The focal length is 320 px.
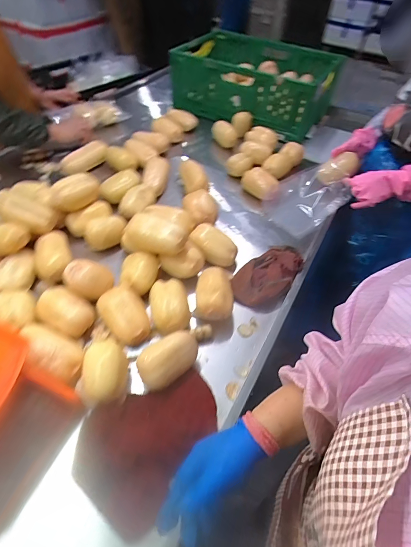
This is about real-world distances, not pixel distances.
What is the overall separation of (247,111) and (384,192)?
57.0 cm

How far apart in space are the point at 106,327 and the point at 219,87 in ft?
3.162

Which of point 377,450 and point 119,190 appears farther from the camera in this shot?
point 119,190

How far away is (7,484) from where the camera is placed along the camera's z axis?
1.485ft

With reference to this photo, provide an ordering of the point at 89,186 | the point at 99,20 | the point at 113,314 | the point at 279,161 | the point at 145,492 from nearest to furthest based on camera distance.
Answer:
1. the point at 145,492
2. the point at 113,314
3. the point at 89,186
4. the point at 279,161
5. the point at 99,20

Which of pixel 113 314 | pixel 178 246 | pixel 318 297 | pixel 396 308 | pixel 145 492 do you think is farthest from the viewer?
pixel 318 297

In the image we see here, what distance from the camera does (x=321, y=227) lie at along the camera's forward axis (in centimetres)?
86.4

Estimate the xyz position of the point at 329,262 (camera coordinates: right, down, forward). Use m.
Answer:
(0.419, -0.038, 1.077)

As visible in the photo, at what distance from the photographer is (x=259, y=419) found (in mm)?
403

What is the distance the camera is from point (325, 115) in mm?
1229

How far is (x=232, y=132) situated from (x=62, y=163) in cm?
56.9

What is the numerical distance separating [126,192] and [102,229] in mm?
178

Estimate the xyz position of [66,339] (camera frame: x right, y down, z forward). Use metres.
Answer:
(-0.266, 0.125, 0.606)

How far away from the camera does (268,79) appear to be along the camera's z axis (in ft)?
3.412

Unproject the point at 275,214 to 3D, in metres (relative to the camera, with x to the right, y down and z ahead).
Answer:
(0.205, -0.173, 0.928)

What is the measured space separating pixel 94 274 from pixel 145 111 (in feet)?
3.365

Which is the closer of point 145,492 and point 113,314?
point 145,492

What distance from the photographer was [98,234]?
0.774 metres

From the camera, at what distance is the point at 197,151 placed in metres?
1.202

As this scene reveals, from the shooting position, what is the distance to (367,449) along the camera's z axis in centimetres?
25.0

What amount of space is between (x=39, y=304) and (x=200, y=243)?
14.69 inches

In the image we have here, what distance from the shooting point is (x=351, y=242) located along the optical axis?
1010mm
